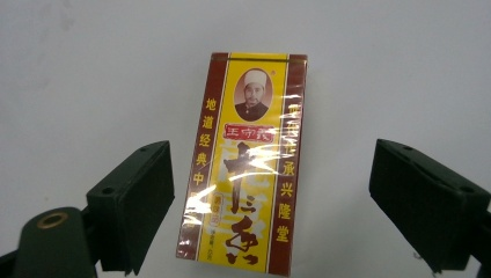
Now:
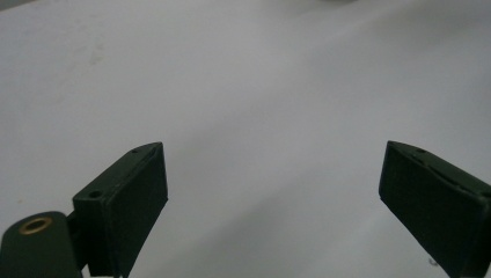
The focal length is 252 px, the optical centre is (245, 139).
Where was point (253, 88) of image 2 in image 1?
[256, 46]
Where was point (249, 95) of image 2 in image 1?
hidden
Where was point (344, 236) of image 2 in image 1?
[358, 214]
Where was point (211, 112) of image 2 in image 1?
hidden
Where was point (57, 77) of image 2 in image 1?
[34, 49]
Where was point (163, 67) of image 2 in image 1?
[150, 26]
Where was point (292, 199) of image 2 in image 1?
[306, 179]
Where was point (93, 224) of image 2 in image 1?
on the gripper
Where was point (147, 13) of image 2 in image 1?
out of view
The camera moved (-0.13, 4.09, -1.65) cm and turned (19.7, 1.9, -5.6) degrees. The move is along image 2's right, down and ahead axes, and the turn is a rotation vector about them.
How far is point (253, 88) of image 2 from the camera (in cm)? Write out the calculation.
In image 1: (256, 46)
Lens distortion: small
Corrected for the turn = (256, 46) rotated by (-19.7, -1.9, 5.6) degrees = (252, 137)
Shift in y = 137 - 88 = 49 px
Pixels from centre = 137 - 139 = -2 px
Depth = (focal length × move down - pixels from centre × move ahead) / shift = (252 × 4.09 - (-2) × (-1.65)) / 49 = (1030.68 - 3.3) / 49 = 1027.38 / 49 = 21.0 cm
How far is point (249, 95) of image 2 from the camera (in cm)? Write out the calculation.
In image 1: hidden, so can't triangulate
Depth by eye ≈ 20.3 cm
